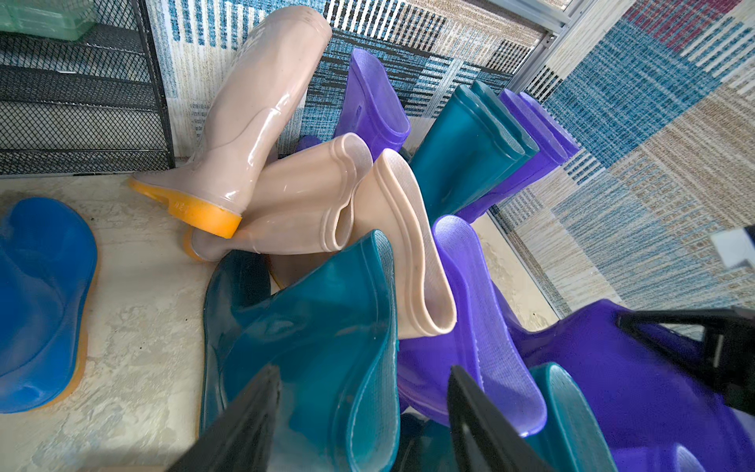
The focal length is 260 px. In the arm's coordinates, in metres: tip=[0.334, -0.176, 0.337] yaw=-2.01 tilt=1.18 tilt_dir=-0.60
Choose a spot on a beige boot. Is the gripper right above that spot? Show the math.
Beige boot: at (205, 190)
Going straight down, the gripper lands at: (308, 412)
Offset right in the image ≈ -0.129 m
Offset up in the image ≈ 0.194 m
Image right, in the arm's axes = (cos(yaw), sin(yaw)) = (cos(-2.01), sin(-2.01)) = (-0.425, -0.905)
Image up, in the arm's axes = (-sin(yaw), cos(yaw)) = (0.905, -0.425)
Move = offset right × image right + offset up × image up = -0.129 × (-0.425, -0.905) + 0.194 × (0.905, -0.425) = (0.230, 0.034) m
New position = tip + move = (0.334, -0.176) + (0.230, 0.034) = (0.564, -0.142) m
Distance to move = √(0.230² + 0.034²) = 0.232 m
Lined up (within 0.02 m)? 0.232 ≥ 0.02, so no
